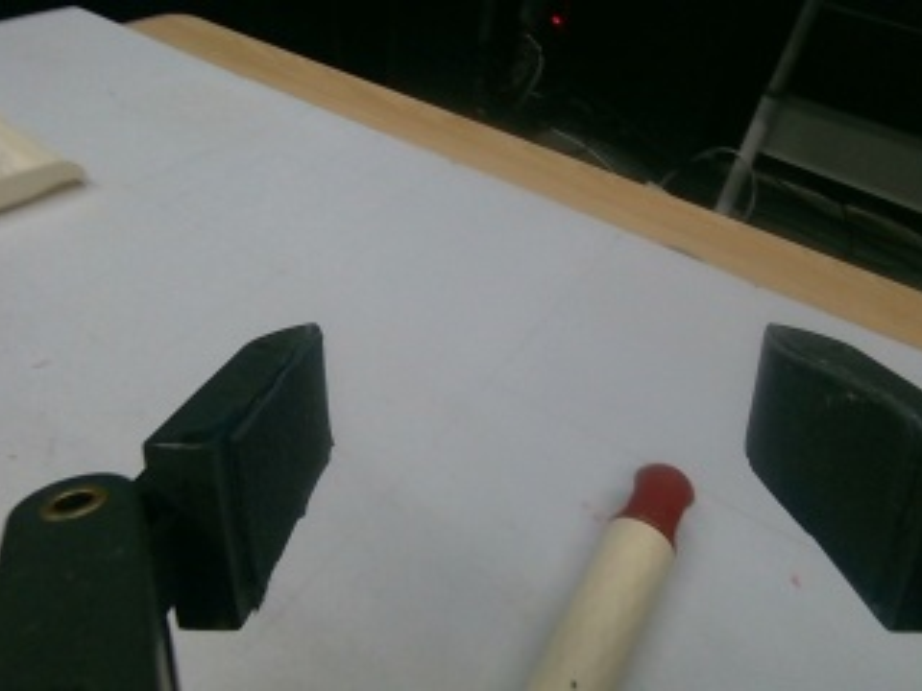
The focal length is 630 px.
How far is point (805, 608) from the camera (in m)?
0.209
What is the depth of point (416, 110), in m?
0.492
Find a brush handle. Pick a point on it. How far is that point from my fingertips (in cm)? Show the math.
Where the fingertips would meet: pixel (537, 393), depth ≈ 11.2 cm
Brush handle: pixel (597, 631), depth ≈ 17.6 cm
Forward = object depth − fingertip depth = 17.6 − 11.2 = 6.4 cm
Right of the fingertips ≈ 2.2 cm
Down from the fingertips ≈ 7.2 cm
Distance = √(forward² + right² + down²) = √(6.4² + 2.2² + 7.2²) = 9.9 cm
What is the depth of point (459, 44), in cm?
158.2
